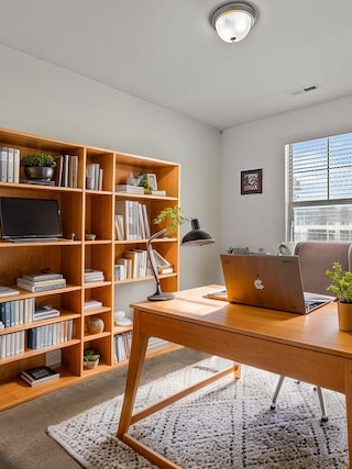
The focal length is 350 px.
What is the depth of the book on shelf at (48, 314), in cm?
256.6
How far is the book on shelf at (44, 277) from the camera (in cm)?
253.7
